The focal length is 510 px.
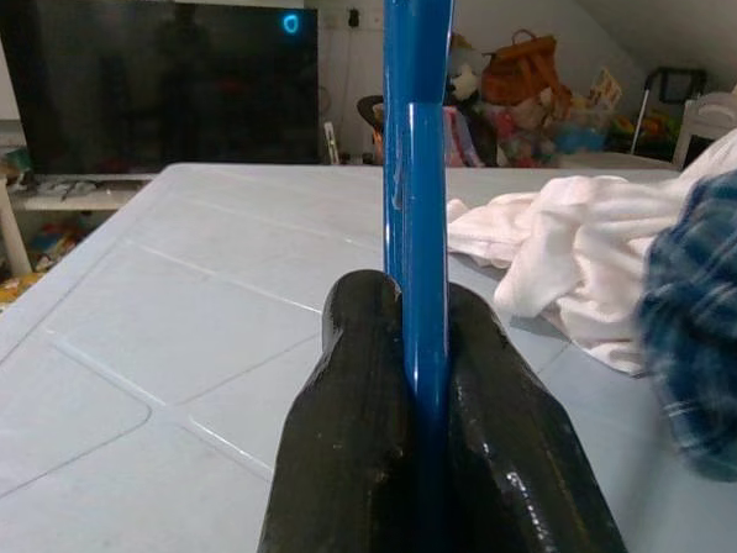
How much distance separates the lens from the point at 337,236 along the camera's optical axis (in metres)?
0.45

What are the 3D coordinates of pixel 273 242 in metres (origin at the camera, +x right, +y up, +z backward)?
(-0.081, 0.029, -0.425)

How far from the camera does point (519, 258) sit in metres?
0.29

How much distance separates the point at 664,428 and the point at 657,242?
0.284 ft

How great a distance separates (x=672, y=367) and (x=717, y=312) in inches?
1.31

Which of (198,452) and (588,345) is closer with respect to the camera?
(198,452)

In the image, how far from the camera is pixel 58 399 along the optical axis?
23.0 centimetres

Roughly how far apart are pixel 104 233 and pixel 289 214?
0.544ft

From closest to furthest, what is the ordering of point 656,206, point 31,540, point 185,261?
point 31,540 → point 656,206 → point 185,261

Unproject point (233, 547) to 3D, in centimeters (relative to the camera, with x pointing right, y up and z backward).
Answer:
(-4.4, -9.0, -16.5)

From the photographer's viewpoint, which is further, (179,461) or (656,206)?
(656,206)

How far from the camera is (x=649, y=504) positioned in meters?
0.19

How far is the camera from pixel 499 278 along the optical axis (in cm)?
35.2

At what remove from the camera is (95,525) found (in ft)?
0.56

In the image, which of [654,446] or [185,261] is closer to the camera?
[654,446]

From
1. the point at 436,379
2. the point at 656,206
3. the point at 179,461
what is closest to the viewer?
the point at 436,379

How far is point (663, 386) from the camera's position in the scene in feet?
0.74

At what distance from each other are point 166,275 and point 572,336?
0.27m

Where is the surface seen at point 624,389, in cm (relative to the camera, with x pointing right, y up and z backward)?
(13.0, -5.8, -25.1)

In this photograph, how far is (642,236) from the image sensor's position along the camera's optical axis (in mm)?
252

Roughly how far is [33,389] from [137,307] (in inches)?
3.32

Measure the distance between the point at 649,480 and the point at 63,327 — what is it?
305mm

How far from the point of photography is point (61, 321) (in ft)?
0.96
